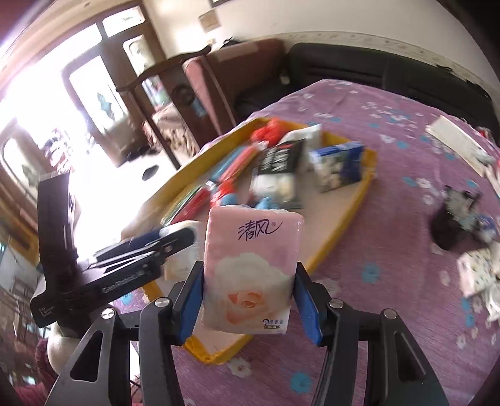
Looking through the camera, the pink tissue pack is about 10.2 centimeters away.
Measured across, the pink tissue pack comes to 5.1 centimeters.
